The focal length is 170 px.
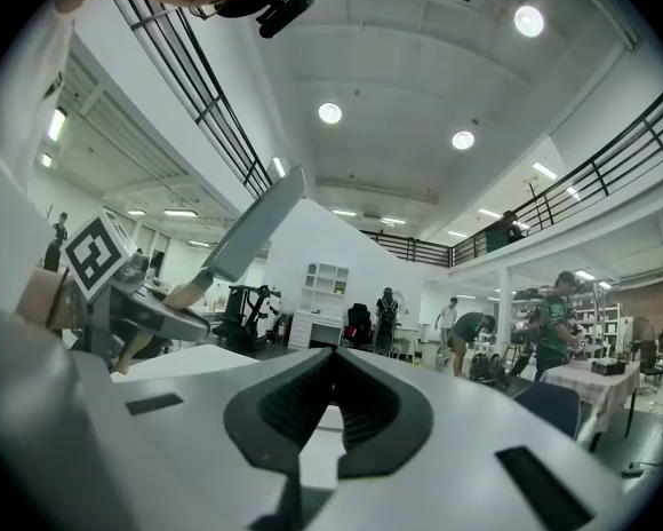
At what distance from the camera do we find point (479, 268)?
3792 millimetres

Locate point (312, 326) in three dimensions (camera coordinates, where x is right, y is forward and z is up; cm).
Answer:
(-39.4, 345.2, -126.4)

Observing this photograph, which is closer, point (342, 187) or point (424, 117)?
point (424, 117)

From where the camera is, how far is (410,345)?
11.234ft

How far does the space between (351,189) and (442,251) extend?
438.6 centimetres

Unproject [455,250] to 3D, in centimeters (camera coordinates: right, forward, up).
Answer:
(435.8, 525.2, 54.1)

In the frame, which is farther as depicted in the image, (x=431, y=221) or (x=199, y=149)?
(x=431, y=221)

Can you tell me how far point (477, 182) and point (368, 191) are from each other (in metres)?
4.085

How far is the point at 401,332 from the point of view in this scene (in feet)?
11.088

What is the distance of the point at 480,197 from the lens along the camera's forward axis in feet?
13.066

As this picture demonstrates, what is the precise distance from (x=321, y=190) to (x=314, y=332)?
6065mm

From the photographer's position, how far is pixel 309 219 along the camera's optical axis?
426.2cm

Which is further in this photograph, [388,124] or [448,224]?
[448,224]

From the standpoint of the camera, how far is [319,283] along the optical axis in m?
3.864

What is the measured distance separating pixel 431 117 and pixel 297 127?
3.663 meters

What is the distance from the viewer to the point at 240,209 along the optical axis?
2.941 metres

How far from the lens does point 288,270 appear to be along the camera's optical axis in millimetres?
3977
